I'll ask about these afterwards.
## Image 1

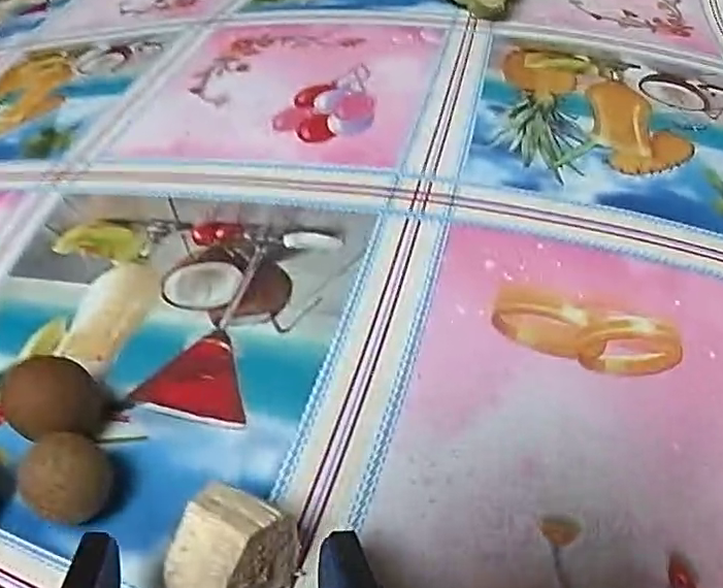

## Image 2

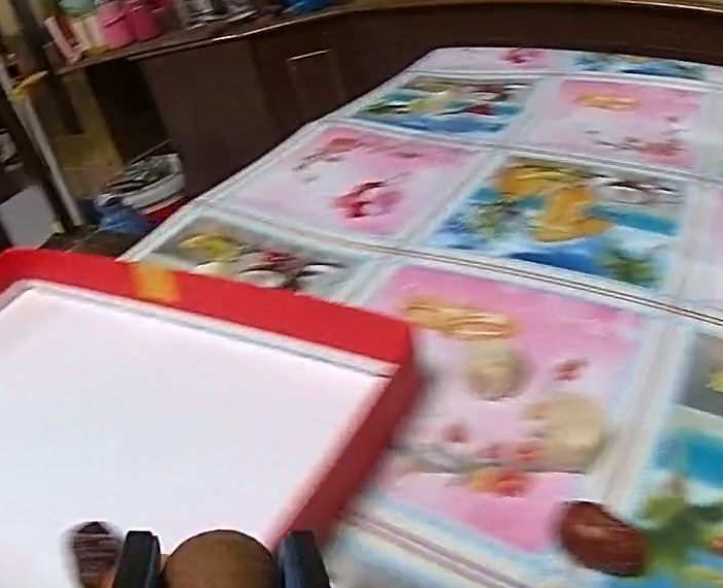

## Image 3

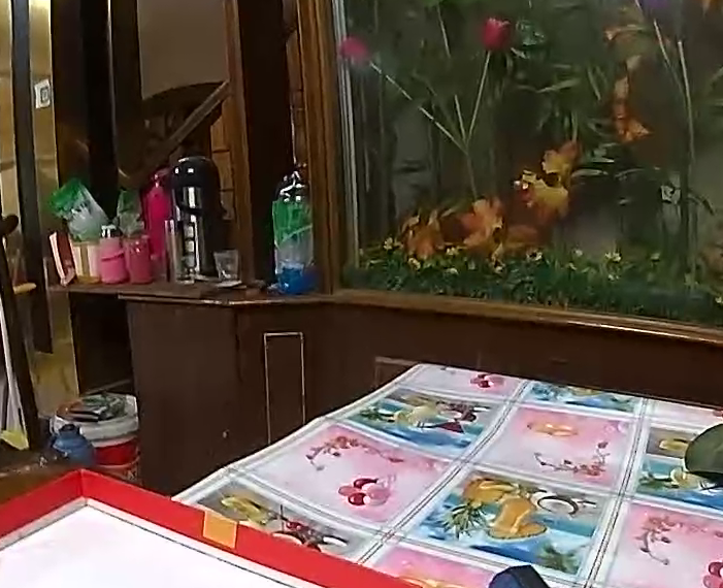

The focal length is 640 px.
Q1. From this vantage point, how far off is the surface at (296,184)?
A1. 1625 mm.

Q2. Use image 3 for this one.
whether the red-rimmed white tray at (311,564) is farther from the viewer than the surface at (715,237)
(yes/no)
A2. No.

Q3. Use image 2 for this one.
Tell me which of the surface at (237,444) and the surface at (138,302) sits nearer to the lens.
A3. The surface at (237,444).

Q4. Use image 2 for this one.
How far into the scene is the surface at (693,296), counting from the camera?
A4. 259 mm.

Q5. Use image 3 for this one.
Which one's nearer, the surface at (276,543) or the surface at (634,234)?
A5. The surface at (276,543).

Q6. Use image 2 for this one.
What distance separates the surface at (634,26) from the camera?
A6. 1050 mm.

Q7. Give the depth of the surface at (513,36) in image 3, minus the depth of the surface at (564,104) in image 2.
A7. 908 mm.

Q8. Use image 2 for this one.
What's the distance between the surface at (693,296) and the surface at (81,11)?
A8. 1892 mm.

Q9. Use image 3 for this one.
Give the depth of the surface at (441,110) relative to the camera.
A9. 1514 mm.

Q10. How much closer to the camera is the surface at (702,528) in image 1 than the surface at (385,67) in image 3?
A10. 1442 mm.

